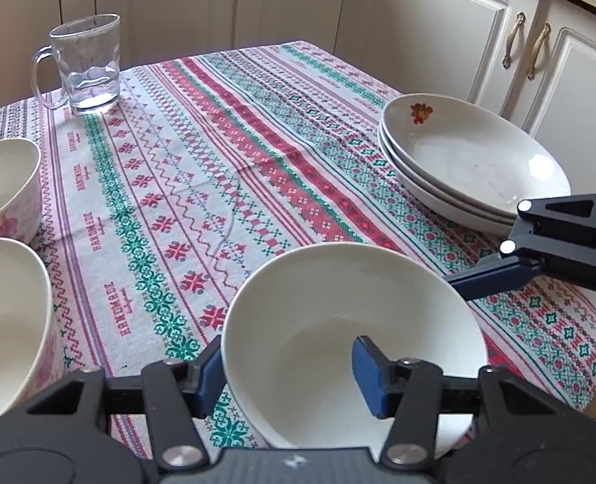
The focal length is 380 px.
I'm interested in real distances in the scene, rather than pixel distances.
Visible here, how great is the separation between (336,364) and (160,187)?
18.6 centimetres

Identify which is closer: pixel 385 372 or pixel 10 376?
pixel 385 372

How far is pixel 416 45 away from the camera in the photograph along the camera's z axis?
35.28 inches

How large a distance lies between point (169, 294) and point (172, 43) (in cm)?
90.1

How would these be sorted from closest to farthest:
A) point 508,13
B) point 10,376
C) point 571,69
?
point 10,376 → point 571,69 → point 508,13

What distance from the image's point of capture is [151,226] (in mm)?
246

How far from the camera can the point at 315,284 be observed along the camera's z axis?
18.2 centimetres

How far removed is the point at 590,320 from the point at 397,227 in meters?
0.173

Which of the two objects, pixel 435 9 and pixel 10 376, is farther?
pixel 435 9

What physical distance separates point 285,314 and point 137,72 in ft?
1.342

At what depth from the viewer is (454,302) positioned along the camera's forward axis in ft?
0.533

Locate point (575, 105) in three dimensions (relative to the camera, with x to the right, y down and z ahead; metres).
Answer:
(0.584, -0.293, 0.608)

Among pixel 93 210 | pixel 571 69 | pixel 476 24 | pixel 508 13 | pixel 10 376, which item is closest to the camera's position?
pixel 10 376

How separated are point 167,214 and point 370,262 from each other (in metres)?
0.149

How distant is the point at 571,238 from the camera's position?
149 millimetres

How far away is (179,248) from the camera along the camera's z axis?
0.235 m

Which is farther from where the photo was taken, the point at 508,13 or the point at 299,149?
the point at 508,13

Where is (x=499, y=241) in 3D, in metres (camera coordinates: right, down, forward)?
(0.160, -0.001, 0.273)

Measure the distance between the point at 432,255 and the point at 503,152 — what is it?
175 mm

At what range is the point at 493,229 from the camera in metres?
0.248

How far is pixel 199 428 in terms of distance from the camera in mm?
159

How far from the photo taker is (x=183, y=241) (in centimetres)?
24.0

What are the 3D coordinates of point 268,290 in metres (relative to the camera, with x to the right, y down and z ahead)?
(-0.013, 0.022, 0.169)
